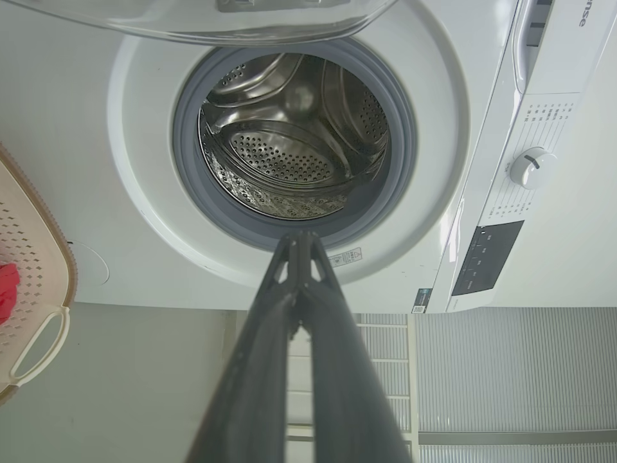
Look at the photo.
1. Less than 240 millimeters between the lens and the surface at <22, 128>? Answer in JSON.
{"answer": false}
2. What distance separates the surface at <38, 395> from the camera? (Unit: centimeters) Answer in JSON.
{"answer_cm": 58.0}
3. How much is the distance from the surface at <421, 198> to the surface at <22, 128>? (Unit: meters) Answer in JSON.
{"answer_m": 0.584}
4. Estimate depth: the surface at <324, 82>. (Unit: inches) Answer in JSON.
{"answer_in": 28.9}
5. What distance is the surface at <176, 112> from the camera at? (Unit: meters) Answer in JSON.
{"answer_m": 0.420}
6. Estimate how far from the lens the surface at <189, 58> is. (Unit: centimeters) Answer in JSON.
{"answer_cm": 38.1}
